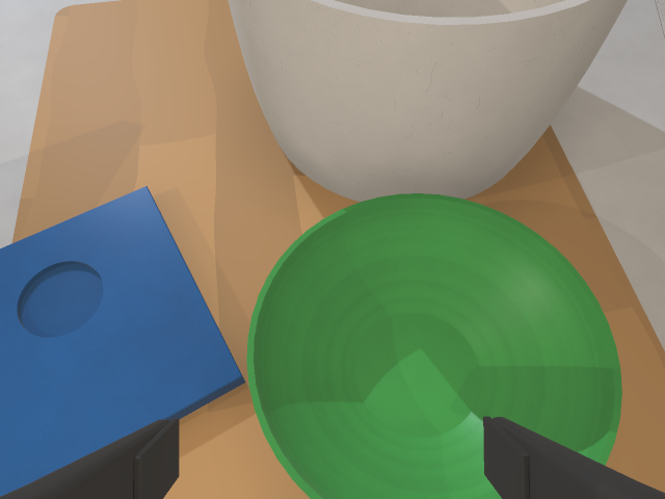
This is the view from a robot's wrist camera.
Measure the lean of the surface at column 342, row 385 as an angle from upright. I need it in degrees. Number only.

58

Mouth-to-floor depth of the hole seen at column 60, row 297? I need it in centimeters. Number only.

0.3

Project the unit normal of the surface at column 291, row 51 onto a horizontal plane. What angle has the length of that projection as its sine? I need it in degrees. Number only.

89

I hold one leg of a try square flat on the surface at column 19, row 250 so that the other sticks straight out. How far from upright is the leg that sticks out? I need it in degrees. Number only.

0

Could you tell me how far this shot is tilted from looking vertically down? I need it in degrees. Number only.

30

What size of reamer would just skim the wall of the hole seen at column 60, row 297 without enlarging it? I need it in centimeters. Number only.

4.2

